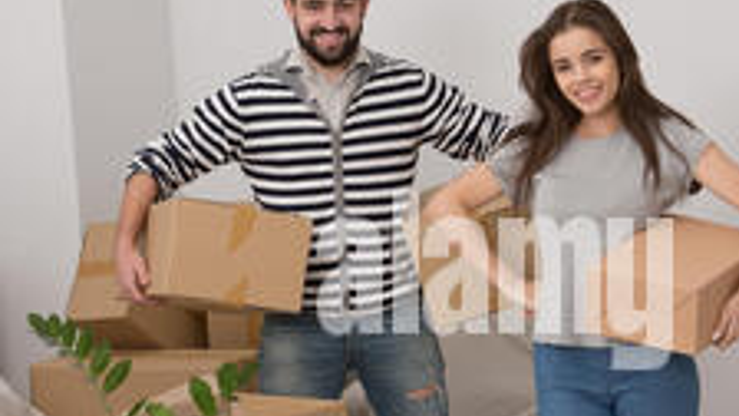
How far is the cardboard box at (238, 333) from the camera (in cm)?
366.5
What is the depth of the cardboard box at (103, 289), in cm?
356.4
